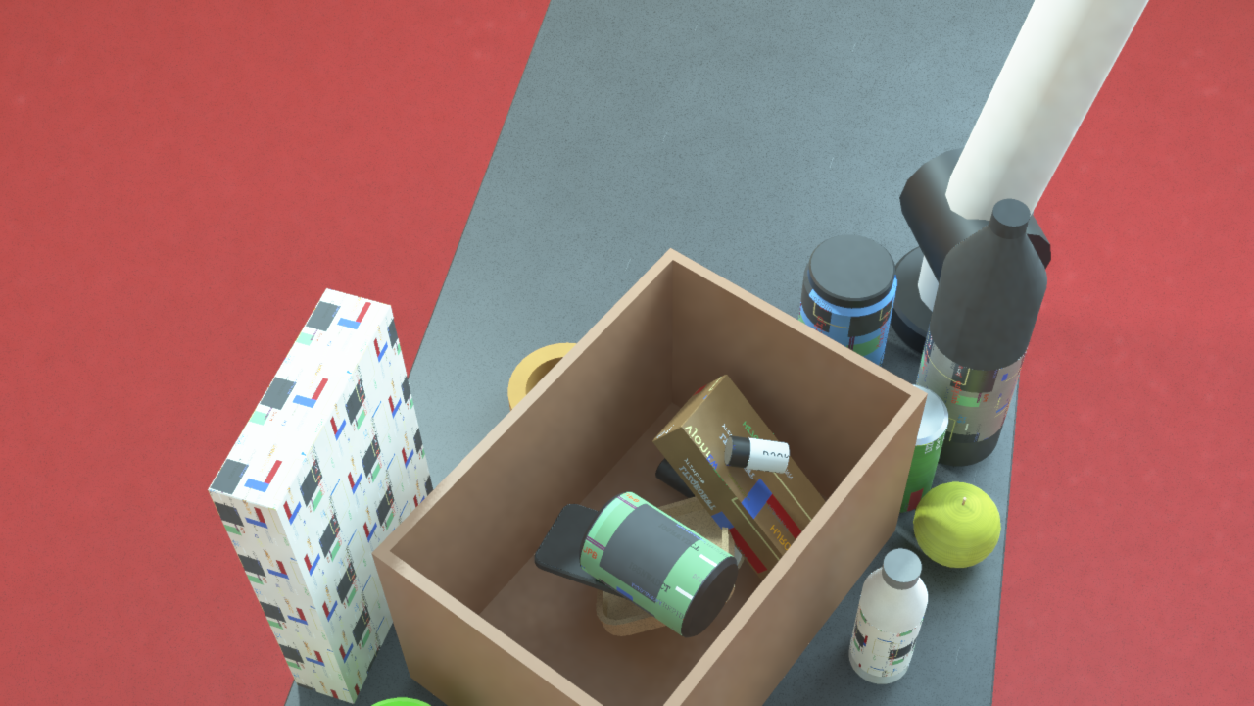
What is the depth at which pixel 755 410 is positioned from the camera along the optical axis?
1404 millimetres

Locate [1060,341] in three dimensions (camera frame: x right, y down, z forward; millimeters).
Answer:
(758, -20, 2659)

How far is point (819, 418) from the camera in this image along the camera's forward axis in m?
1.34

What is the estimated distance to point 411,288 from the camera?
276.1 cm

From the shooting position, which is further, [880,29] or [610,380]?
[880,29]

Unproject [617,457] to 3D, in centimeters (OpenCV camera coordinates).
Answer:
(-0.9, 10.0, 145.0)

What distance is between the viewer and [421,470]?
1333mm

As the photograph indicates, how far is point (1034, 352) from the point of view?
2646 millimetres

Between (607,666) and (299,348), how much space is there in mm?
407

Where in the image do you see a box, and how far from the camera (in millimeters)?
(735, 491), 1296 millimeters

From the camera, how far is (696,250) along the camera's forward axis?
161.7 centimetres

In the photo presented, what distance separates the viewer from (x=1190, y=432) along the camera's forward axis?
254.0 cm

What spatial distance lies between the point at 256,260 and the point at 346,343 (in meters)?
1.74

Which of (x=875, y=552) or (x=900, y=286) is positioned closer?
(x=875, y=552)

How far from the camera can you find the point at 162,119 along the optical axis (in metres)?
3.04

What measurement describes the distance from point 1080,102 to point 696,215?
476mm

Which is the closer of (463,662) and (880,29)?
(463,662)

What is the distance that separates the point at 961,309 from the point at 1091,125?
1.85 m
